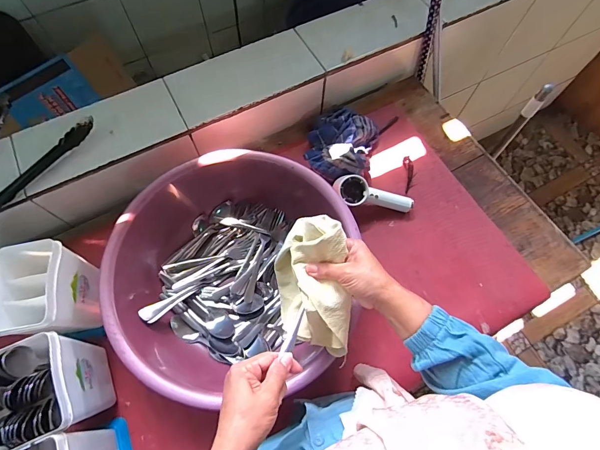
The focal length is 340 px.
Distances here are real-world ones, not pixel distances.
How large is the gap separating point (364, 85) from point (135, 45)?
113.0 cm

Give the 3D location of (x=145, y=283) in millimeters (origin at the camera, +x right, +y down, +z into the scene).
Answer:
(-265, 98, 576)

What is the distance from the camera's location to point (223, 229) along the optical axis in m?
0.663

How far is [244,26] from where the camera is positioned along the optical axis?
5.267 ft

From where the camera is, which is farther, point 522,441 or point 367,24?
point 367,24

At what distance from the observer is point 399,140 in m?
0.757

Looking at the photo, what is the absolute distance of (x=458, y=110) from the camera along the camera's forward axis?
3.857ft

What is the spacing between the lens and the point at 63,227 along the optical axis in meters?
0.678

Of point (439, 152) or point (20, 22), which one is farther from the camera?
point (20, 22)

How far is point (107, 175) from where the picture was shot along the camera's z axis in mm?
643

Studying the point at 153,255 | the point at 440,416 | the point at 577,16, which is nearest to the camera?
the point at 440,416

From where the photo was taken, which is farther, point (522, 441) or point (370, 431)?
point (370, 431)

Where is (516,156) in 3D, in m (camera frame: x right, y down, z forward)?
(0.977, -0.315, 1.584)

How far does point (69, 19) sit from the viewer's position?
1243mm

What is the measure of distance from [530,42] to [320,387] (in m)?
1.282

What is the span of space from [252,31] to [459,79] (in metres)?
1.066

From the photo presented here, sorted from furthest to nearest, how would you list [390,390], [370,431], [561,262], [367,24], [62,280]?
[367,24], [561,262], [62,280], [390,390], [370,431]

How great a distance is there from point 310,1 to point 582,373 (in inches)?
77.53

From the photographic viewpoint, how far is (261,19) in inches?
63.68

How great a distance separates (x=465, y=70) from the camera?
1.011m

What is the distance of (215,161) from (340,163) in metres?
0.240

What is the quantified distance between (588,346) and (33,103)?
7.195 ft

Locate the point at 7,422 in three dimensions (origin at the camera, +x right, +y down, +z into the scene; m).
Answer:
(-0.345, 0.232, 0.395)
